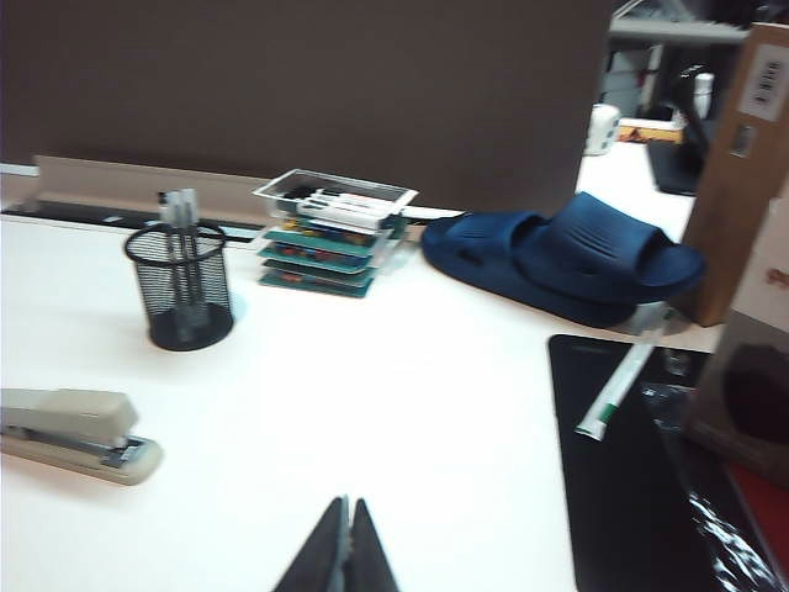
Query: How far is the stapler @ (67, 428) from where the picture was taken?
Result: 0.401 metres
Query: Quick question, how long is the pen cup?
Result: 0.118 metres
